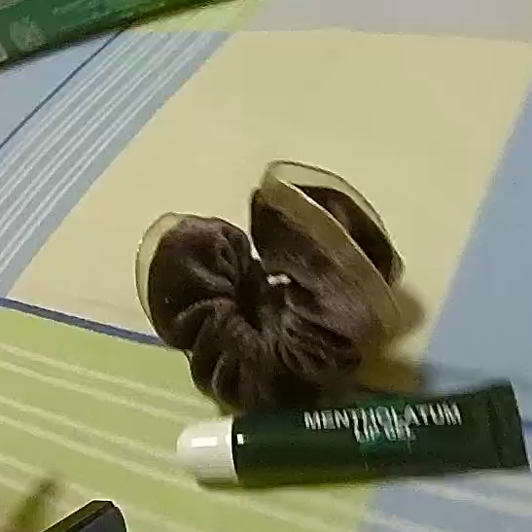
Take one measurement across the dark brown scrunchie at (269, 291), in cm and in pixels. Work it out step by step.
Real span ≈ 6.1 cm
Edge pixels: (169, 348), (393, 241)
Span in pixels = √((393 - 169)² + (348 - 241)²) = 248 px
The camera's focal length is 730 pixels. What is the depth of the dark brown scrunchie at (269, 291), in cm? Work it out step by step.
Distance = focal length × real span / span in pixels = 730 × 6.1 / 248 = 18.0 cm
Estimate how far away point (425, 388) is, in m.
0.183
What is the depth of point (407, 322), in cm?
19.7
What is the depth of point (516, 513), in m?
0.158
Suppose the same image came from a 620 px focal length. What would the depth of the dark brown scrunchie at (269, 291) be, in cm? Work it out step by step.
Distance = focal length × real span / span in pixels = 620 × 6.1 / 248 = 15.2 cm
